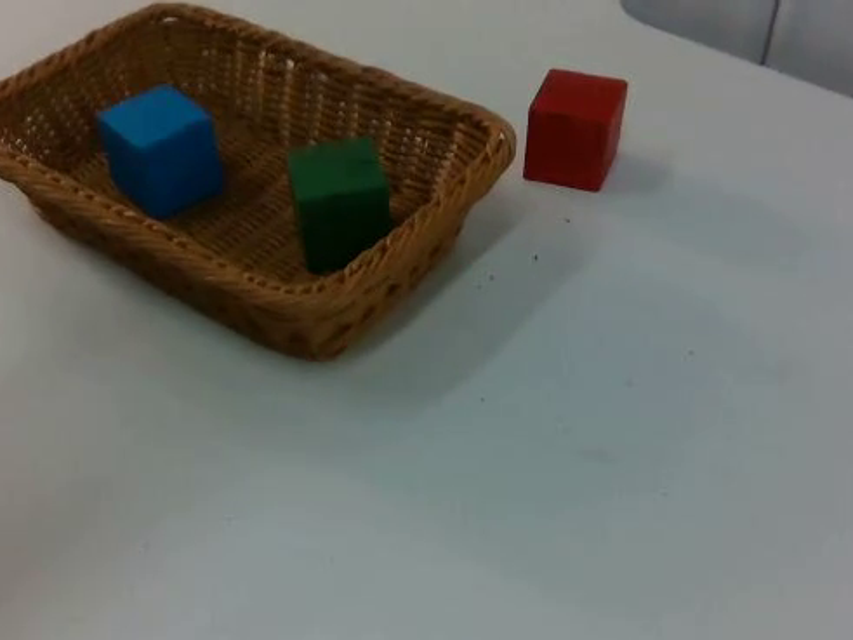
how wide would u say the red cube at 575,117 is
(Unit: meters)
0.052 m
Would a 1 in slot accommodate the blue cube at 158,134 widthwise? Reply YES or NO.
NO
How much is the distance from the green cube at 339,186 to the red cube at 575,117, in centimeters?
16.0 cm
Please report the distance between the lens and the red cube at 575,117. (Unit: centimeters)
62.1 cm
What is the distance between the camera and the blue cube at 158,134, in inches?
23.7 in
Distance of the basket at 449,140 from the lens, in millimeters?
608 mm
